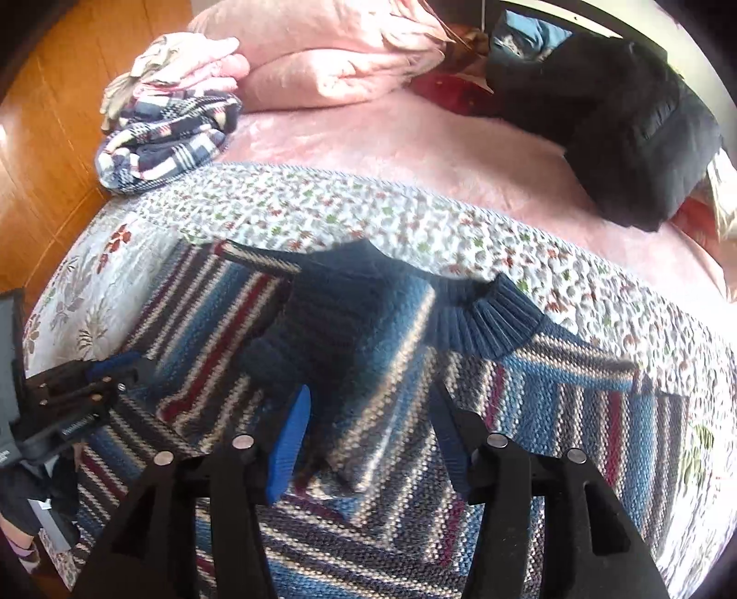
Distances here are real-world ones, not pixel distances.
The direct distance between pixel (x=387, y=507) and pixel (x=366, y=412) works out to 6cm.
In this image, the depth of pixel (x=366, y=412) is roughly 15cm.
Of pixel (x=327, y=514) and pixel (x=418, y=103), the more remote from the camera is pixel (x=418, y=103).
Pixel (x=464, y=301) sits 21cm from the camera.
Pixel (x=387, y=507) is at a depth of 14cm.
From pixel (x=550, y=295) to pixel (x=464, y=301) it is 10cm.
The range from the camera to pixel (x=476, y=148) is 37cm.
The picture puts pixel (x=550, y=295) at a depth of 23cm.
